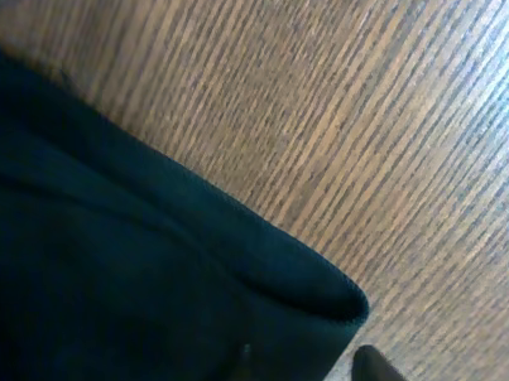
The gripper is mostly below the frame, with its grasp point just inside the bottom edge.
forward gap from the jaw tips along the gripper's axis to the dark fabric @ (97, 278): 21 mm
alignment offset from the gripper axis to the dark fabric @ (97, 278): left 55 mm, then up 10 mm
